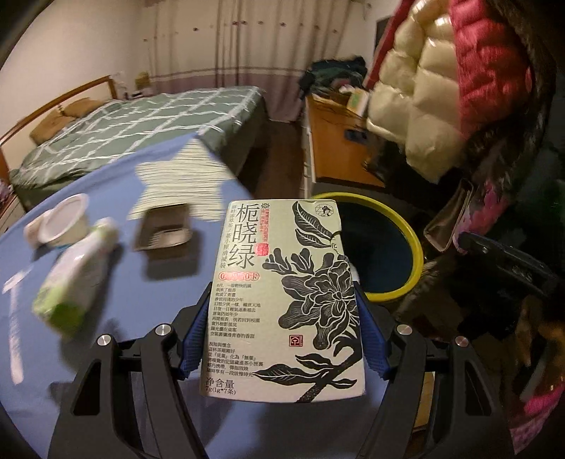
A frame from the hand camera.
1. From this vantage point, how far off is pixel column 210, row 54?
About 2.030 metres.
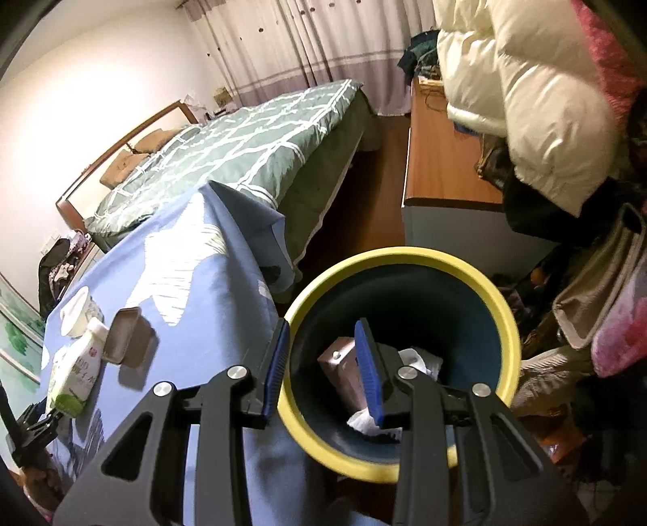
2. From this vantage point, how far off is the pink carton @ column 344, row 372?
About 0.262 metres.
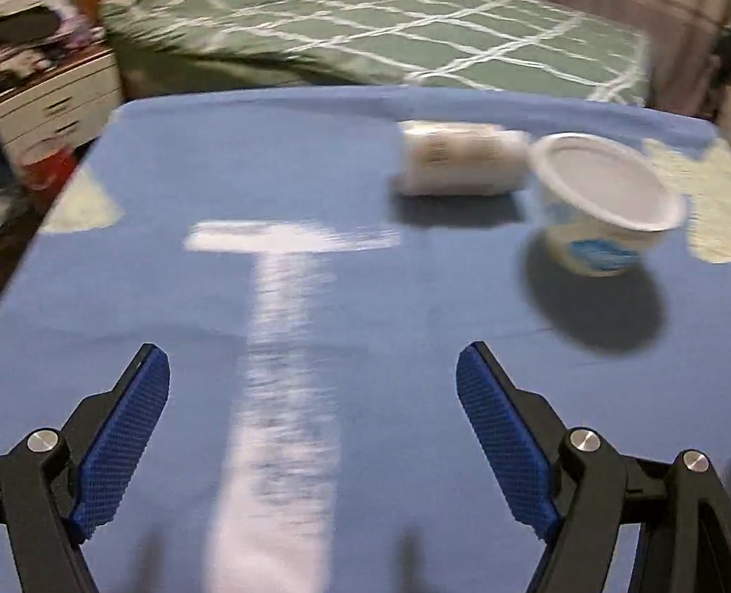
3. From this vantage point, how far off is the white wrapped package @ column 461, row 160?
About 0.236 metres.
